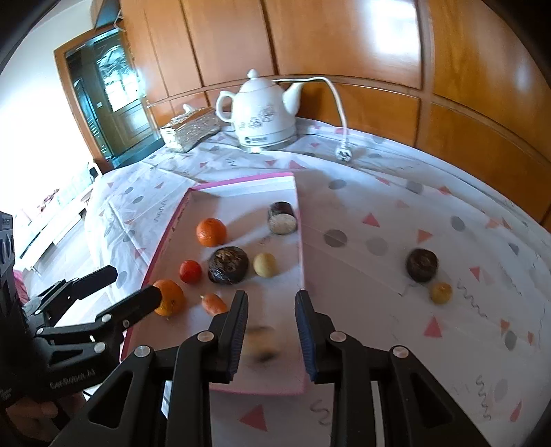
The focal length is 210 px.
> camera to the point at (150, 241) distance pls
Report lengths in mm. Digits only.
311
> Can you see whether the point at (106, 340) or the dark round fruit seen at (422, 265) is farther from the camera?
dark round fruit seen at (422, 265)
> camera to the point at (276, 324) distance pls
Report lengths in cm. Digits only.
19.3
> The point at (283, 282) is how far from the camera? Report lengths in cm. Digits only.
22.3
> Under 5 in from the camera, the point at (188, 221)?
No
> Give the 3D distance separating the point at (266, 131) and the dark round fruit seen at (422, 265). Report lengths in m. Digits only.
0.393
